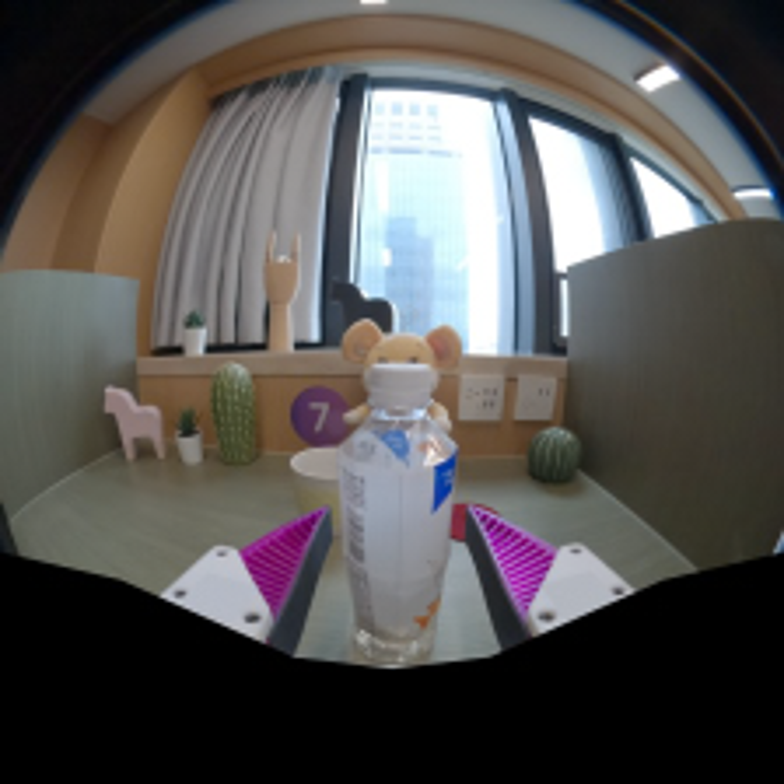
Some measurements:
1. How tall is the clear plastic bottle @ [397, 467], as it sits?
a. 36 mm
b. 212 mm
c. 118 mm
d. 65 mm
b
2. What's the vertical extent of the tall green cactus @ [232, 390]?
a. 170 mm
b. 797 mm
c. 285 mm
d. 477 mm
a
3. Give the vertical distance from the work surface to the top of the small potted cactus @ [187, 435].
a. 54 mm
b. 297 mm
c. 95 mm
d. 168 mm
c
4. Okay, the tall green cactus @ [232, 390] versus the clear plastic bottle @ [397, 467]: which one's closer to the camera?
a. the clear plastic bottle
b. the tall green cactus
a
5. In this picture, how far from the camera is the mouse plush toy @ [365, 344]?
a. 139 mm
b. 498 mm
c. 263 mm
b
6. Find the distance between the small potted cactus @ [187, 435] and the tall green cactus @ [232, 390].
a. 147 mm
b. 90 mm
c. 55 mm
a
